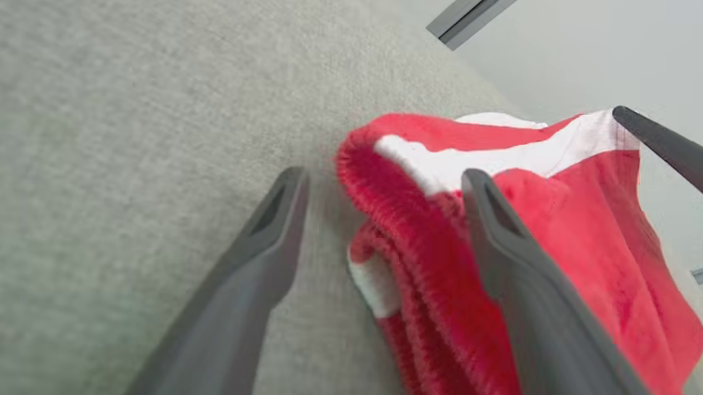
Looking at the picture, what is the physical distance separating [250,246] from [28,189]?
54 mm

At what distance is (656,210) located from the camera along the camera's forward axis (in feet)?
2.842

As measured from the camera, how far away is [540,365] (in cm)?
6.3

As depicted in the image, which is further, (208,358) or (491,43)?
(491,43)

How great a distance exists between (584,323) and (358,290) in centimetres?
8.1

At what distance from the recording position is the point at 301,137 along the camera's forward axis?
0.491 ft

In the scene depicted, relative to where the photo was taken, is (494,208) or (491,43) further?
(491,43)

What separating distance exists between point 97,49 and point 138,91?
0.053 ft

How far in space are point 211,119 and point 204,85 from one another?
0.043ft

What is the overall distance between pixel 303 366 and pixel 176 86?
8.9 centimetres

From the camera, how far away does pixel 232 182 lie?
12.5 centimetres

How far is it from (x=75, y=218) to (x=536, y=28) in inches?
25.49

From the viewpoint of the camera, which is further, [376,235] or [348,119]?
[348,119]

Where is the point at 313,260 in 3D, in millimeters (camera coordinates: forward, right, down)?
(131, -11, 19)

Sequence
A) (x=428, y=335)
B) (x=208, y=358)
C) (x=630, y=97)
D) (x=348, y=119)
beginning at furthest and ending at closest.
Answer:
(x=630, y=97) → (x=348, y=119) → (x=428, y=335) → (x=208, y=358)

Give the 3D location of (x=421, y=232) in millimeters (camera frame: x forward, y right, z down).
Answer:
(120, 21, 10)

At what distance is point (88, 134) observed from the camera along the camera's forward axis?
0.107 metres

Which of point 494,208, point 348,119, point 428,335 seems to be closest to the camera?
point 494,208

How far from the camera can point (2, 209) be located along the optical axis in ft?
0.298

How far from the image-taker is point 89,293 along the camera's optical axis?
0.094m

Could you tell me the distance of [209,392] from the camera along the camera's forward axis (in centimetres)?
6.4

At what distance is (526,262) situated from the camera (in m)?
0.074

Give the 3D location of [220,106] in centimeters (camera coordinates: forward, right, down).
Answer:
(13.4, -4.2, -2.9)
